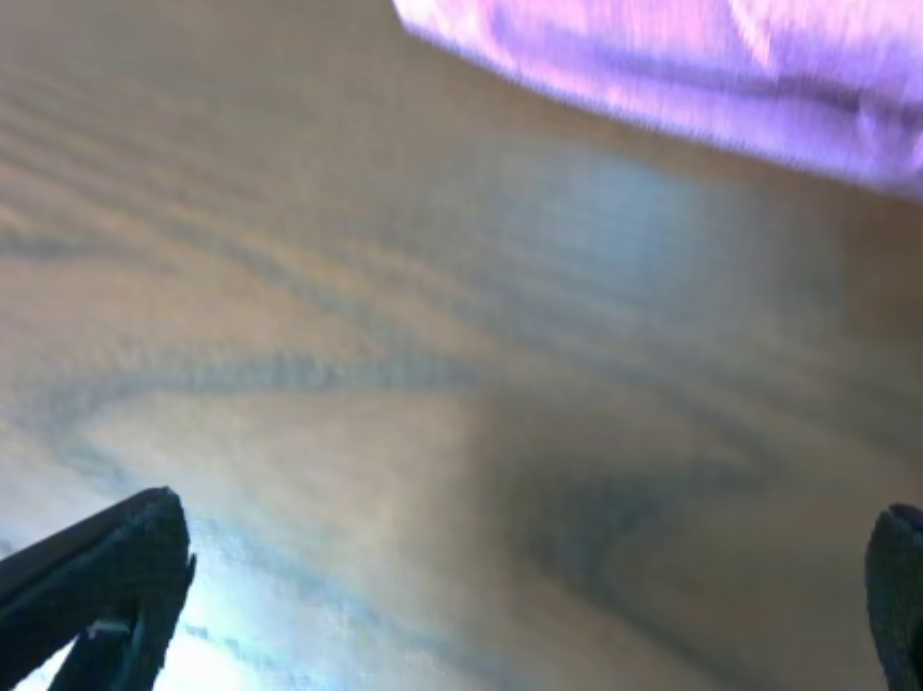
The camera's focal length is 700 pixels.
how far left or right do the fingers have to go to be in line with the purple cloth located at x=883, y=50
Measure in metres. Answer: right 0.092 m
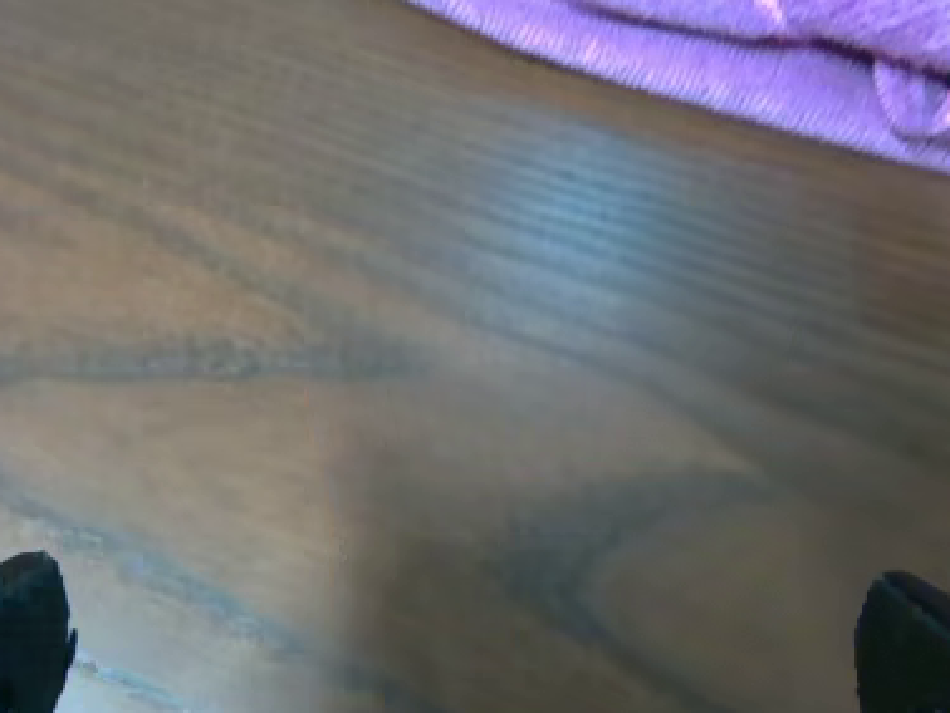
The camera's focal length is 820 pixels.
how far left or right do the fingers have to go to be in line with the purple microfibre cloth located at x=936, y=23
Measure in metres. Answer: right 0.106 m
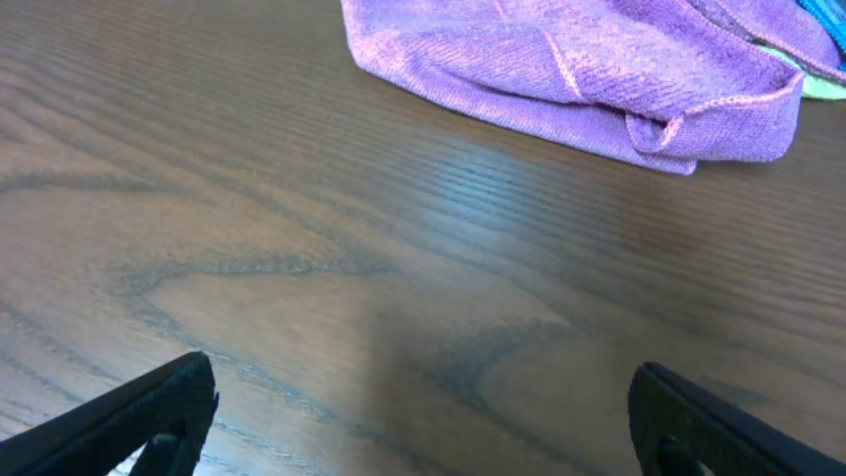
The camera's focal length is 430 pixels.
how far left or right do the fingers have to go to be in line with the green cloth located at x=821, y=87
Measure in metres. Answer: right 0.223 m
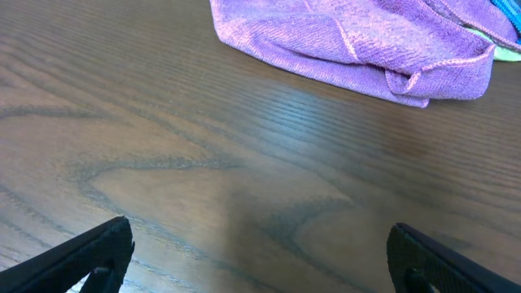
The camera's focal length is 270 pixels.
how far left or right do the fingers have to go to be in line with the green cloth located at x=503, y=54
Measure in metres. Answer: right 0.221 m
